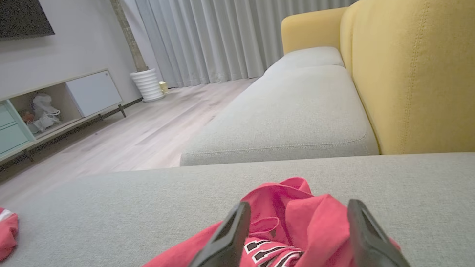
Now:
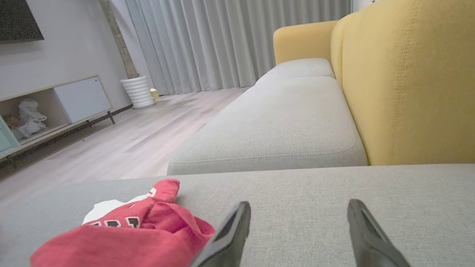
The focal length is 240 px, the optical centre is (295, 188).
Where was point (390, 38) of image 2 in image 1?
[404, 24]
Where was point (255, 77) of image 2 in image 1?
[263, 68]
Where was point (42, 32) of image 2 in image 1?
[53, 27]
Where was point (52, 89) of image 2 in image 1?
[64, 83]
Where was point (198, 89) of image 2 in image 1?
[206, 81]
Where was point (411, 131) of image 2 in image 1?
[425, 119]
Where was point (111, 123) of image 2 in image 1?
[122, 116]
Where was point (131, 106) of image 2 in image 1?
[141, 99]
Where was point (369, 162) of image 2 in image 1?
[381, 151]
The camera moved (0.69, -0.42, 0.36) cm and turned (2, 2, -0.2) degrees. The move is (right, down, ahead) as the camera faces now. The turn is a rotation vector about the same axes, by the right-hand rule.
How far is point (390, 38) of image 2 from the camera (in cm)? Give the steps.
In image 1: (404, 24)
Lens distortion: small
Without the rotation = (404, 24) rotated by (-2, -2, 0.2) degrees = (392, 39)
Disparity in x = 392 − 390 = 2 px, too small to triangulate
Depth by eye ≈ 47.1 cm
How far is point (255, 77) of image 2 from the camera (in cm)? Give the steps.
In image 1: (263, 68)
Lens distortion: small
Without the rotation = (263, 68) rotated by (-2, -2, 0.2) degrees = (255, 78)
Disparity in y = 78 − 77 = 1 px, too small to triangulate
Depth by eye ≈ 359.3 cm
